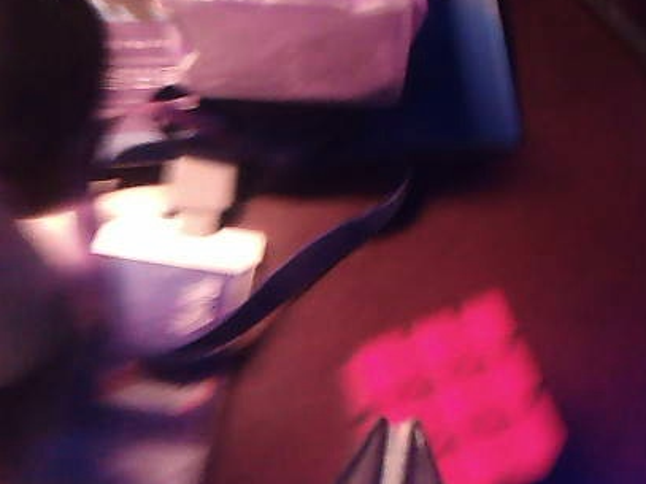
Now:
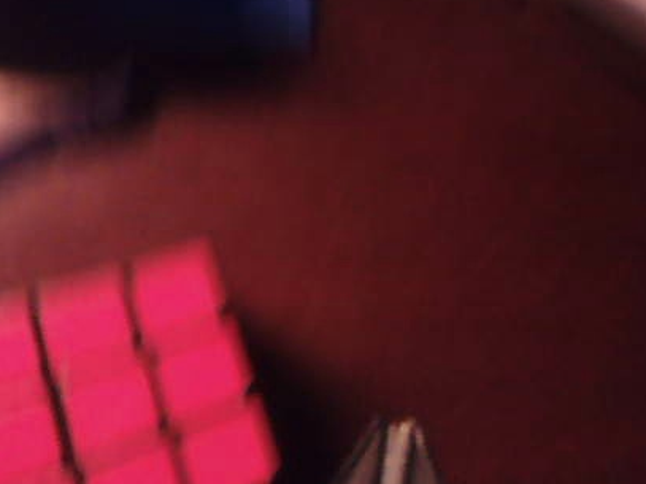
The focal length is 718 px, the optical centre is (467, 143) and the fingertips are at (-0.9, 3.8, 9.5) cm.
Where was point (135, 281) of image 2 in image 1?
[458, 312]
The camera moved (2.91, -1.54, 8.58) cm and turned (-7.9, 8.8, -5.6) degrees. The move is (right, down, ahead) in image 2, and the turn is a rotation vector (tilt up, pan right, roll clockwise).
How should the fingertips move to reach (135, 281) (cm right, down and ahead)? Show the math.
Same point in image 1: (458, 312)
Lens distortion: small
Corrected for the turn = (458, 312) rotated by (7.9, -8.8, 5.6) degrees = (336, 205)
Parallax in x = 336 - 135 = 201 px
Pixels from centre = 336 - 467 = -131 px
Depth = (focal length × move right - pixels from centre × move ahead) / parallax = (718 × 2.91 - (-131) × 8.58) / 201 = (2089.38 - (-1123.98)) / 201 = 3213.36 / 201 = 16.0 cm
Right of the camera = (x - centre x) × depth / focal length = (135 - 467) × 16.0 / 718 = -7.4 cm
Down from the camera = (y - centre y) × depth / focal length = (281 - 143) × 16.0 / 718 = 3.1 cm
From the fingertips = (right, down, depth) - fingertips = (-7.4, 3.1, 16.0) - (-0.9, 3.8, 9.5) = (-6.5, -0.7, 6.5) cm
If I closed now, would that point be between the fingertips? no
